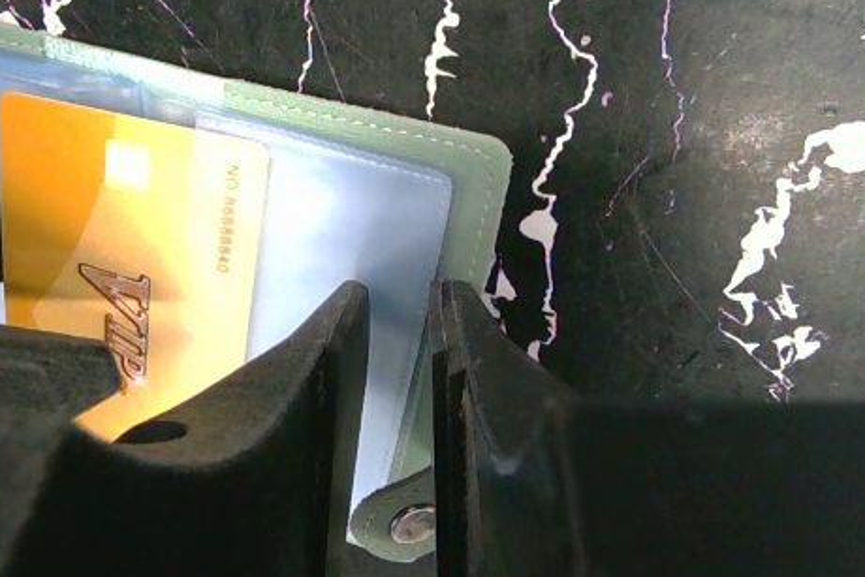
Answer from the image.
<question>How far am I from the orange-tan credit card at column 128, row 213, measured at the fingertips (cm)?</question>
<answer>Approx. 5.8cm</answer>
